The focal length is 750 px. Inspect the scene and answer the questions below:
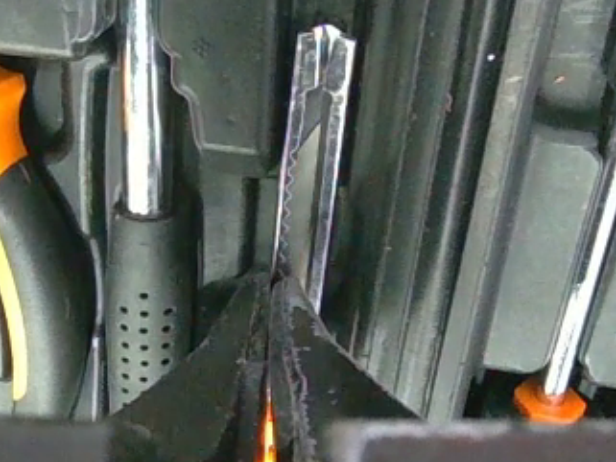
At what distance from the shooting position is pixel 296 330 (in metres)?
0.111

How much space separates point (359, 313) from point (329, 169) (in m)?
0.030

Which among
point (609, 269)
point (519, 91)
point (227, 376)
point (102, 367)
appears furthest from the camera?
point (102, 367)

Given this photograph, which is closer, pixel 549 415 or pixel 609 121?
pixel 609 121

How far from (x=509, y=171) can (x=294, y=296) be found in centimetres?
4.2

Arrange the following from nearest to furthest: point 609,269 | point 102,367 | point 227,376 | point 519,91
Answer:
point 227,376 < point 519,91 < point 609,269 < point 102,367

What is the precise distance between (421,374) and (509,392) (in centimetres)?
2.4

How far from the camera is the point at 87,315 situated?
16.4 centimetres

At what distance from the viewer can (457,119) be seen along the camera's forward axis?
12.5 centimetres

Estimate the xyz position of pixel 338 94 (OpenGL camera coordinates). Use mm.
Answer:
(5, 23, -129)

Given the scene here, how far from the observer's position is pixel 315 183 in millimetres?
137

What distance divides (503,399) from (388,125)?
68mm

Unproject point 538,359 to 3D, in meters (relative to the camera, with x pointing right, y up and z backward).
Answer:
(0.046, -0.025, -0.152)

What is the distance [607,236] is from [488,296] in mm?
24

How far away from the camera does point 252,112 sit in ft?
0.430

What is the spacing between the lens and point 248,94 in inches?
5.09

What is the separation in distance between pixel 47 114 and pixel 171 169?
31 millimetres

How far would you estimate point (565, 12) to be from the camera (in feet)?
0.406

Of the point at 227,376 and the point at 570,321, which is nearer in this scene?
the point at 227,376

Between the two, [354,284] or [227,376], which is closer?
[227,376]

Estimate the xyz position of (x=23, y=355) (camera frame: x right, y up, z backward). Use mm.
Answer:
(-61, -27, -159)

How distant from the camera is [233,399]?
0.284ft

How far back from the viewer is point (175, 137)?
0.144 metres
